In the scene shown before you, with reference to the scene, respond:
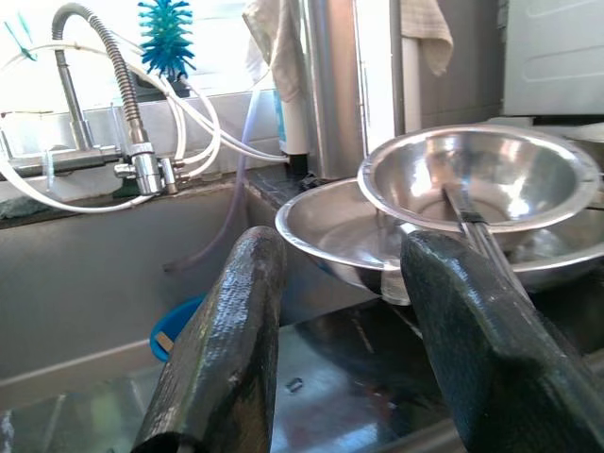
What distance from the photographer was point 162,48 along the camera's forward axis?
1.294 feet

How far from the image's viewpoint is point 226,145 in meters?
0.532

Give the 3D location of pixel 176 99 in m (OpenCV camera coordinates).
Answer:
(-0.167, -0.161, 0.511)

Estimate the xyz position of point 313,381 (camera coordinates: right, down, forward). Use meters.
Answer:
(0.005, 0.061, 0.143)

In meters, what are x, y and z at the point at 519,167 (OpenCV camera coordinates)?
(0.132, -0.031, 0.230)

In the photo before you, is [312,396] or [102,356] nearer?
[312,396]

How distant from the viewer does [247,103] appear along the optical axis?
589 mm

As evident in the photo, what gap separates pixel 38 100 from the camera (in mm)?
527

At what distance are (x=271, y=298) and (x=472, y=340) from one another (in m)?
0.036

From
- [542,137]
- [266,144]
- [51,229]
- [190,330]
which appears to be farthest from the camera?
[266,144]

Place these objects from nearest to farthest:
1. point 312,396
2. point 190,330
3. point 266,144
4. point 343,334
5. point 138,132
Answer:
1. point 190,330
2. point 312,396
3. point 343,334
4. point 138,132
5. point 266,144

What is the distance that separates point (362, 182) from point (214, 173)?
1.345ft

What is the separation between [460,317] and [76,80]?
580 millimetres

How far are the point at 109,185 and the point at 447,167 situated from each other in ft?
1.595

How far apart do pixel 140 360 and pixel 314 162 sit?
0.387 meters

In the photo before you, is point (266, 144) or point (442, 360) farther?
point (266, 144)

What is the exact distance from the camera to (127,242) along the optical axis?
0.540 m

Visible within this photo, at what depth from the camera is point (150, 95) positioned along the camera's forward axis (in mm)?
578

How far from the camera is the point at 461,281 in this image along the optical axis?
7.1cm

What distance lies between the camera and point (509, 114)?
1.899ft

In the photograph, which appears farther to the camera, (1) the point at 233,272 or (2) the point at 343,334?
(2) the point at 343,334

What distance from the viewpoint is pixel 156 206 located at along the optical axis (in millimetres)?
541

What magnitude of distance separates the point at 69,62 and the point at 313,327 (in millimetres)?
506
